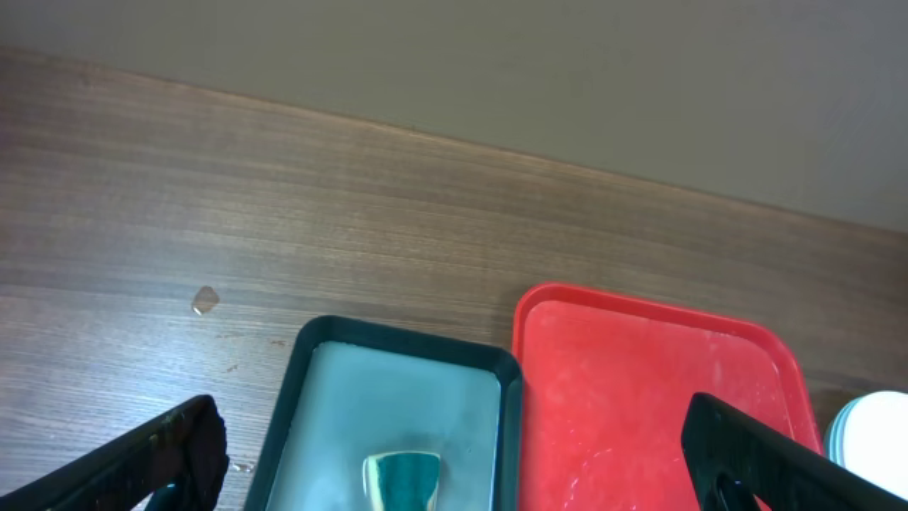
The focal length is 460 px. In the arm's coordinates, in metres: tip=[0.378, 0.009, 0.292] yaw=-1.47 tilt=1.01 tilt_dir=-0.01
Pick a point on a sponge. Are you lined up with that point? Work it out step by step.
Sponge: at (400, 476)
Going straight down, the gripper lands at: (385, 504)
Offset right in the picture ≈ 0.008 m
Offset up in the picture ≈ 0.017 m
Picture right, in the arm's axes = (cos(yaw), sin(yaw)) = (cos(-1.47), sin(-1.47)) = (0.101, -0.995)
Picture up, in the arm's axes = (-sin(yaw), cos(yaw)) = (0.995, 0.101)
Move = offset right · picture right + offset up · picture up = 0.008 · (0.101, -0.995) + 0.017 · (0.995, 0.101) = (0.018, -0.006) m
Target = tip + move = (0.378, 0.009) + (0.018, -0.006) = (0.396, 0.003) m
Length of the move = √(0.018² + (-0.006)²) = 0.019 m
Lined up (within 0.02 m)? 0.019 < 0.02, so yes
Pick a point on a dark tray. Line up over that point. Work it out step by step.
Dark tray: at (328, 383)
Going straight down, the gripper lands at: (385, 504)
Offset right in the picture ≈ -0.055 m
Offset up in the picture ≈ 0.089 m
Picture right, in the arm's axes = (cos(yaw), sin(yaw)) = (cos(-1.47), sin(-1.47)) = (0.101, -0.995)
Picture up, in the arm's axes = (-sin(yaw), cos(yaw)) = (0.995, 0.101)
Move = offset right · picture right + offset up · picture up = -0.055 · (0.101, -0.995) + 0.089 · (0.995, 0.101) = (0.083, 0.064) m
Target = tip + move = (0.378, 0.009) + (0.083, 0.064) = (0.461, 0.073) m
Length of the move = √(0.083² + 0.064²) = 0.105 m
Lined up already (within 0.02 m)? 0.105 ≥ 0.02, so no
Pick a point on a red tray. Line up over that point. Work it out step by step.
Red tray: at (639, 383)
Going straight down, the gripper lands at: (385, 504)
Offset right in the picture ≈ 0.230 m
Offset up in the picture ≈ 0.104 m
Picture right, in the arm's axes = (cos(yaw), sin(yaw)) = (cos(-1.47), sin(-1.47)) = (0.101, -0.995)
Picture up, in the arm's axes = (-sin(yaw), cos(yaw)) = (0.995, 0.101)
Move = offset right · picture right + offset up · picture up = 0.230 · (0.101, -0.995) + 0.104 · (0.995, 0.101) = (0.127, -0.218) m
Target = tip + move = (0.378, 0.009) + (0.127, -0.218) = (0.505, -0.209) m
Length of the move = √(0.127² + (-0.218)²) = 0.252 m
Lined up already (within 0.02 m)? 0.252 ≥ 0.02, so no
